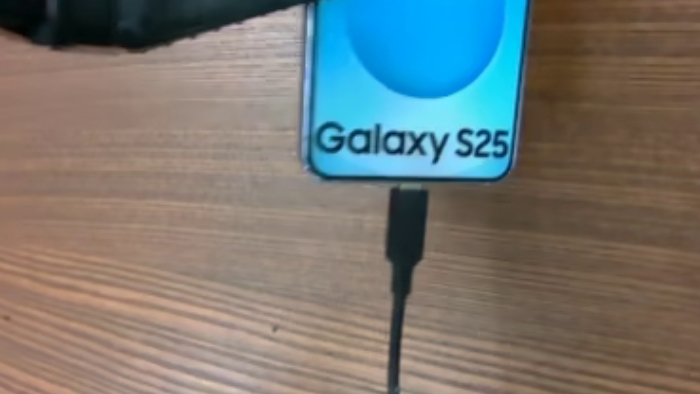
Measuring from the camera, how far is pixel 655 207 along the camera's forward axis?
0.207 m

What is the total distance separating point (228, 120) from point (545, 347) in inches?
6.63

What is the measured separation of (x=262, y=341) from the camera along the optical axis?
0.969ft

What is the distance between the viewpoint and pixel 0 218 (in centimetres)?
37.0

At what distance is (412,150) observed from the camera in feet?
0.584

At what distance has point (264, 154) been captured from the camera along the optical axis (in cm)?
27.8

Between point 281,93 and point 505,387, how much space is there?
0.507 feet

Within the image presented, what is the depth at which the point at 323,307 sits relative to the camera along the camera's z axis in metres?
0.277

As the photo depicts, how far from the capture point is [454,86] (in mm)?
175

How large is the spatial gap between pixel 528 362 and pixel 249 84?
16.7cm

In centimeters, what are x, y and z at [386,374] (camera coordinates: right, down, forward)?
(1.6, 7.8, 26.7)

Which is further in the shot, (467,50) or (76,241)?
(76,241)

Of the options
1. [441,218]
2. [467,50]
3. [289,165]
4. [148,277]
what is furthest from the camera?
[148,277]

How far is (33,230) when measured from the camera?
0.358 meters

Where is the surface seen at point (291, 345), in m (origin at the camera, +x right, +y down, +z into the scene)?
(-0.027, 0.070, 0.288)

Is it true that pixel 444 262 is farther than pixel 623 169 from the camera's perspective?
Yes

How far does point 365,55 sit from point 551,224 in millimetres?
100

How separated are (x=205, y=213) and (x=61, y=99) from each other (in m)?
0.106

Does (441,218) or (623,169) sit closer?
(623,169)

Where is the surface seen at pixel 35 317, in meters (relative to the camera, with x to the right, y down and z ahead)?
(-0.187, 0.072, 0.372)

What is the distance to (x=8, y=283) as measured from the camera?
1.239ft

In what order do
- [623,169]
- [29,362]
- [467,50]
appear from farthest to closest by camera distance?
[29,362], [623,169], [467,50]
